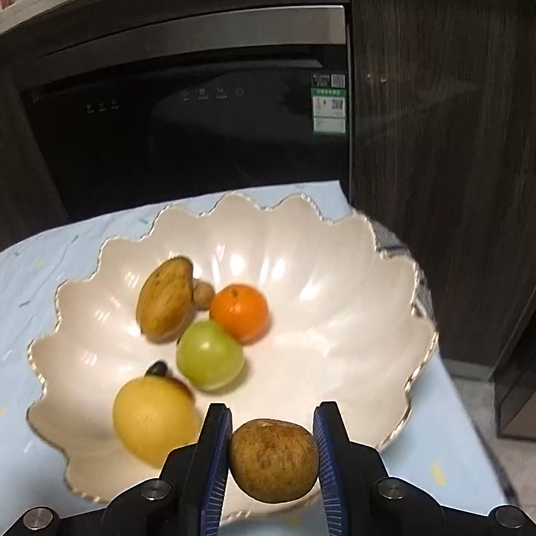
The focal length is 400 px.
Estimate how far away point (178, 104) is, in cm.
50.4
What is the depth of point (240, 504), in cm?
18.7
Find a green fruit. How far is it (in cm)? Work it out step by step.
Position in the image: (210, 354)
Edge pixels: (184, 333), (234, 383)
Span in the image = sqrt((234 - 184)^2 + (383 - 333)^2) = 71 px
True span ≈ 4.9 cm
Distance from the camera = focal length * true span / span in the image = 400 * 4.9 / 71 = 27.6 cm
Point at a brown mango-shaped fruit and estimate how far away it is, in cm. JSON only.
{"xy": [164, 298], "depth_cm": 30.9}
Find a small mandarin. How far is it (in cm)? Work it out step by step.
Position in the image: (241, 312)
Edge pixels: (219, 291), (266, 332)
Span in the image = sqrt((266 - 219)^2 + (332 - 291)^2) = 62 px
True span ≈ 4.9 cm
Distance from the camera = focal length * true span / span in the image = 400 * 4.9 / 62 = 31.6 cm
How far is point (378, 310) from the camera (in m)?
0.284
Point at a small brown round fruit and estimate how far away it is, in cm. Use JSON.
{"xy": [274, 460], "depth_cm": 9.6}
